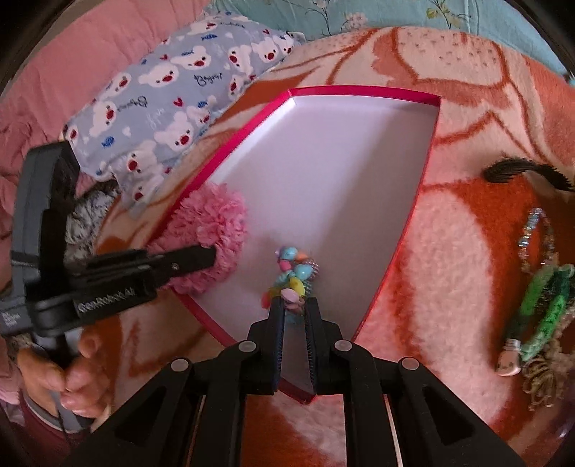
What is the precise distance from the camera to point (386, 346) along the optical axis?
0.11m

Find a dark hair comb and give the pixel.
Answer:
(506, 168)

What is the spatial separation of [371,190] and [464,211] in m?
0.07

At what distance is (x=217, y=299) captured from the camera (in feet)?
0.53

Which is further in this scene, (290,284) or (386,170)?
(386,170)

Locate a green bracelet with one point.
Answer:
(543, 305)

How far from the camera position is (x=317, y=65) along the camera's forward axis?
307 millimetres

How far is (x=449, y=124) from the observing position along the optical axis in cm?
16.2

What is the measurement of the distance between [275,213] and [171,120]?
28.9 cm

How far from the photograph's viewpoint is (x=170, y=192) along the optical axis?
0.969 ft

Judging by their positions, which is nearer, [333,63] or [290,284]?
[290,284]

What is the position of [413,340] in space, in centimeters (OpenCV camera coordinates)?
(6.8, 5.2, 10.2)

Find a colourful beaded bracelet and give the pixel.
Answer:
(293, 277)

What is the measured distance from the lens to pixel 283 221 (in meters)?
0.18

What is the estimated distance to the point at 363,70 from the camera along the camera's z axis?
250 millimetres

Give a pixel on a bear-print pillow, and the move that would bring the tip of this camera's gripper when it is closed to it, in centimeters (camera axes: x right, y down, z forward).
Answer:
[173, 97], offset (-20.4, -29.2, 14.4)

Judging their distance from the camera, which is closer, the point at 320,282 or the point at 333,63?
the point at 320,282

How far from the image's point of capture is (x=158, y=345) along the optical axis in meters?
0.15

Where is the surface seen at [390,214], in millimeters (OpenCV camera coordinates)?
(68, -22, 140)

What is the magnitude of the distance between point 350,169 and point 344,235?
65 millimetres
